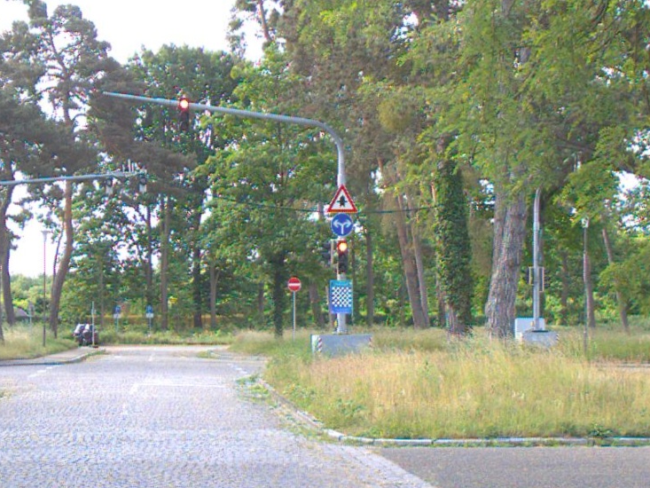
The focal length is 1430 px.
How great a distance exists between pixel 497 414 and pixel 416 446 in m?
1.55

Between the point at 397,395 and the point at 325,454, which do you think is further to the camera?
the point at 397,395

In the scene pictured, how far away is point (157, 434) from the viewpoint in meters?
19.0

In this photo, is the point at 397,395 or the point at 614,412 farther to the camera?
the point at 397,395

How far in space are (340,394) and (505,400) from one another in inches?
123

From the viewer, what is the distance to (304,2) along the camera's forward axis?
977cm

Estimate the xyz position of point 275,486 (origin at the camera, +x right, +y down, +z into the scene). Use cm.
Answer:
(-46, 216, 1333)

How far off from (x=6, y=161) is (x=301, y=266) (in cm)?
1625

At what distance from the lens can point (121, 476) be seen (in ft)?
44.9

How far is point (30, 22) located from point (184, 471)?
224 ft

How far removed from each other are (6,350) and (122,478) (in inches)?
1770

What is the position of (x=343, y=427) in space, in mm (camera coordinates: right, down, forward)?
(273, 2541, 20833)

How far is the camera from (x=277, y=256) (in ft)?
226

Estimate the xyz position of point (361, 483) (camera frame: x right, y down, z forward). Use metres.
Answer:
(0.36, 2.23, 14.08)

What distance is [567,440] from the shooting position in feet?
61.9

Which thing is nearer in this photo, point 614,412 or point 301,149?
point 614,412

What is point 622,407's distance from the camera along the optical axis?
20.1m

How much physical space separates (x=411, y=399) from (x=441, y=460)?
427 cm

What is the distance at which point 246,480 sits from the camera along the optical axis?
1376 centimetres

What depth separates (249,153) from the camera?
216 ft

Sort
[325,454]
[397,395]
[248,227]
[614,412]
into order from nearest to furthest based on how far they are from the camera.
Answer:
[325,454], [614,412], [397,395], [248,227]

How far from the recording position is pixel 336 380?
935 inches

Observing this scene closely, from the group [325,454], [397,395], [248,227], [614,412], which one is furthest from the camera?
[248,227]
